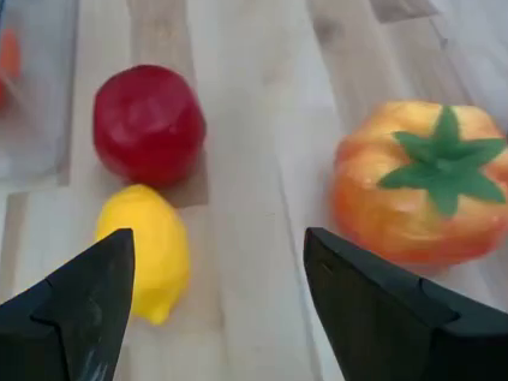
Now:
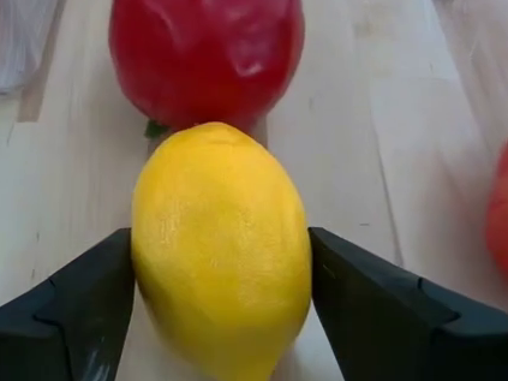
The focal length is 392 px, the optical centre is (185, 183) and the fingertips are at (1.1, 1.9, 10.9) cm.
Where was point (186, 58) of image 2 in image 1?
[130, 151]
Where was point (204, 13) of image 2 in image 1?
[133, 128]
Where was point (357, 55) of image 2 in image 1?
[264, 99]
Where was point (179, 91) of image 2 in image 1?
[132, 167]
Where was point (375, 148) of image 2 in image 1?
[275, 165]
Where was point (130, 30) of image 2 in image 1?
[100, 138]
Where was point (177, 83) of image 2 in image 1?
[129, 164]
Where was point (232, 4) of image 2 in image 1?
[147, 119]
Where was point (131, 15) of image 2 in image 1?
[98, 132]
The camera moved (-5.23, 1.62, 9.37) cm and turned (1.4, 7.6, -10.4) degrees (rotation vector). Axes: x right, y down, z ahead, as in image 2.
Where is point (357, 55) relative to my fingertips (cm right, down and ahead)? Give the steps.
Same point in image 1: (264, 99)
Lens distortion: small
Without the rotation = (264, 99) rotated by (-1.4, -7.6, 10.4) degrees = (224, 121)
Parallax in x = 224 - 357 = -133 px
Pixels from centre = 224 - 185 = 39 px
Depth = (focal length * move right - pixels from centre * move ahead) / parallax = (392 * (-5.23) - 39 * 9.37) / (-133) = (-2050.16 - 365.43) / (-133) = -2415.59 / (-133) = 18.2 cm
Right of the camera = (x - centre x) * depth / focal length = (357 - 185) * 18.2 / 392 = 8.0 cm
Down from the camera = (y - centre y) * depth / focal length = (55 - 183) * 18.2 / 392 = -5.9 cm
From the fingertips = (right, down, depth) - fingertips = (8.0, -5.9, 18.2) - (1.1, 1.9, 10.9) = (6.9, -7.8, 7.3) cm
Would the fingertips close on that exact spot? no
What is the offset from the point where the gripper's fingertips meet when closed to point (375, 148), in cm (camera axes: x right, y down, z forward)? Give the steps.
Same point in image 1: (275, 165)
Lens distortion: small
Without the rotation = (275, 165) rotated by (-1.4, -7.6, 10.4) degrees = (223, 186)
Parallax in x = 223 - 375 = -152 px
Pixels from centre = 223 - 185 = 38 px
Depth = (focal length * move right - pixels from centre * move ahead) / parallax = (392 * (-5.23) - 38 * 9.37) / (-152) = (-2050.16 - 356.06) / (-152) = -2406.22 / (-152) = 15.8 cm
Right of the camera = (x - centre x) * depth / focal length = (375 - 185) * 15.8 / 392 = 7.7 cm
Down from the camera = (y - centre y) * depth / focal length = (148 - 183) * 15.8 / 392 = -1.4 cm
From the fingertips = (right, down, depth) - fingertips = (7.7, -1.4, 15.8) - (1.1, 1.9, 10.9) = (6.6, -3.3, 4.9) cm
Would the fingertips close on that exact spot? no
